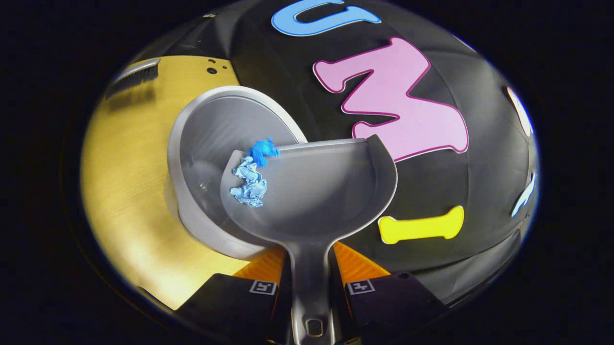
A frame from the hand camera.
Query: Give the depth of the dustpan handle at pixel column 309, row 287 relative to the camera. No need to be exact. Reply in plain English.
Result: The camera sees the dustpan handle at pixel column 309, row 287 at a depth of 3 inches.
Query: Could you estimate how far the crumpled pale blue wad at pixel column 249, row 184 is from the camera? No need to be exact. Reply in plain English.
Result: Relative to the camera, the crumpled pale blue wad at pixel column 249, row 184 sits at a depth of 7 inches.
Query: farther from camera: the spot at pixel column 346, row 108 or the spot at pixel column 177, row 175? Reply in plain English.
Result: Ranking the spot at pixel column 346, row 108 and the spot at pixel column 177, row 175 by depth, the farther comes out as the spot at pixel column 346, row 108.
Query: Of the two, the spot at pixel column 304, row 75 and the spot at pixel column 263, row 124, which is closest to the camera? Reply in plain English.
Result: Comparing the spot at pixel column 304, row 75 and the spot at pixel column 263, row 124, the smaller distance from the camera belongs to the spot at pixel column 263, row 124.
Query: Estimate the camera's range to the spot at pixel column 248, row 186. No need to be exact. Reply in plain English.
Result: The range from the camera to the spot at pixel column 248, row 186 is 7 inches.
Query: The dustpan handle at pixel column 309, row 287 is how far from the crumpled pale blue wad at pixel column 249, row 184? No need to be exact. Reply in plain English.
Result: The actual distance between the crumpled pale blue wad at pixel column 249, row 184 and the dustpan handle at pixel column 309, row 287 is close to 6 inches.
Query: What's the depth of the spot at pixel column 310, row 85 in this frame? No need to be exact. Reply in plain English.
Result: Seen from the camera, the spot at pixel column 310, row 85 lies at a depth of 13 inches.
